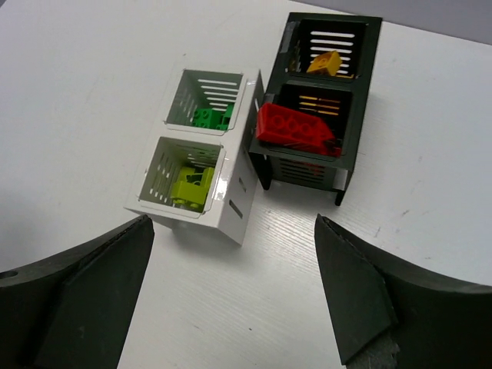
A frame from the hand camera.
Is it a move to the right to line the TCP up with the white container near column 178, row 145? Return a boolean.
False
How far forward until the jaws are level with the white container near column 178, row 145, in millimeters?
176 mm.
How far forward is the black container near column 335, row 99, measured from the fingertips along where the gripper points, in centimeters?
20.9 cm.
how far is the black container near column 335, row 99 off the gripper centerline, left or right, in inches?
4.1 in to the right.
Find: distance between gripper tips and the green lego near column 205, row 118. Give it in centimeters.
27.4 cm.
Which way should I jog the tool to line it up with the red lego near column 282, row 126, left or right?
Right.
